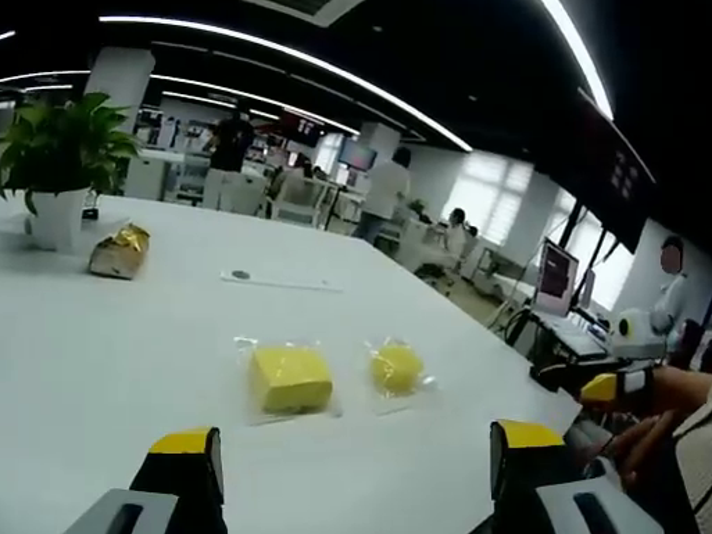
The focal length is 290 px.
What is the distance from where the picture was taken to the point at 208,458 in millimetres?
70

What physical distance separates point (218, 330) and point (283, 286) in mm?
243

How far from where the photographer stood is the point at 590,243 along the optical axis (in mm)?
3639

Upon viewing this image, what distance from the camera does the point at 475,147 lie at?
5428 mm

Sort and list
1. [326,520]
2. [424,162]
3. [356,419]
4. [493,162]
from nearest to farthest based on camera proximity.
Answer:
[326,520] < [356,419] < [493,162] < [424,162]

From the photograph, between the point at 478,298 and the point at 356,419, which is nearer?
the point at 356,419

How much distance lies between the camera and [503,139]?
4.347 meters

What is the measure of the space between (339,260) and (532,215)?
15.728 ft

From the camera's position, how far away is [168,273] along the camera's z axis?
494 millimetres

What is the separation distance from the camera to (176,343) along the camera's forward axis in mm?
338

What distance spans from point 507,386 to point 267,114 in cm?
665.5

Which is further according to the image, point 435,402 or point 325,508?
point 435,402

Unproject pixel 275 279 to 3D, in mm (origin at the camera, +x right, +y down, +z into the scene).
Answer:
(-182, 27, 650)

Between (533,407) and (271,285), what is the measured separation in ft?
2.050

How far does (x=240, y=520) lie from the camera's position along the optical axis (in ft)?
0.526

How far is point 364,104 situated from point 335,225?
8.812 ft

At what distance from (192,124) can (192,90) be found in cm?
79.7

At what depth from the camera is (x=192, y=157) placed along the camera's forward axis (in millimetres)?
2562

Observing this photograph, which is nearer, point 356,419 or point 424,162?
point 356,419

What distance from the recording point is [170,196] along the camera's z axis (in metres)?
2.644

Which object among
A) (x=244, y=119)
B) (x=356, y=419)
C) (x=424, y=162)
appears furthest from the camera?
(x=424, y=162)

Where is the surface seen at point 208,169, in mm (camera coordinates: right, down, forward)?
(-1426, -977, 2517)

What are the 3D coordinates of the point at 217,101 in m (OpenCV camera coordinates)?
(-2.900, -3.567, 5.026)
